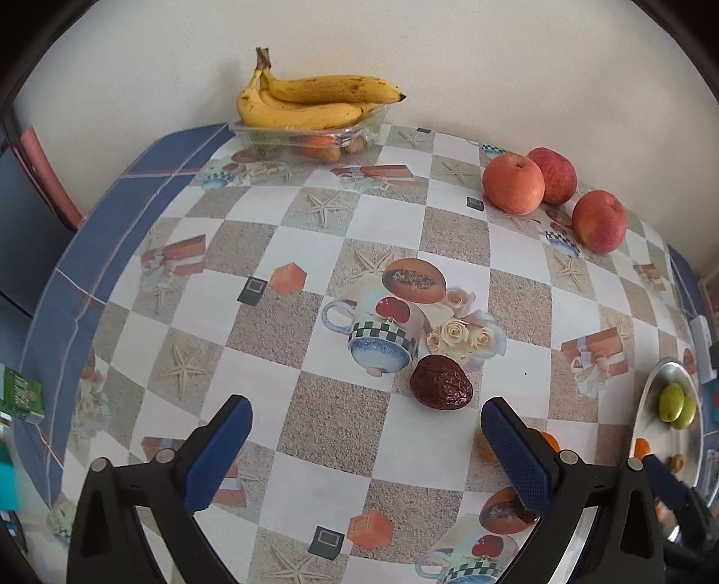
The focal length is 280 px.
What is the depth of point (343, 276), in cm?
22.2
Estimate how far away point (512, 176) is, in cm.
22.3
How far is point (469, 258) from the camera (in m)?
0.228
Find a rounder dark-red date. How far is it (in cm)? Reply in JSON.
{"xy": [441, 382], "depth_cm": 15.9}
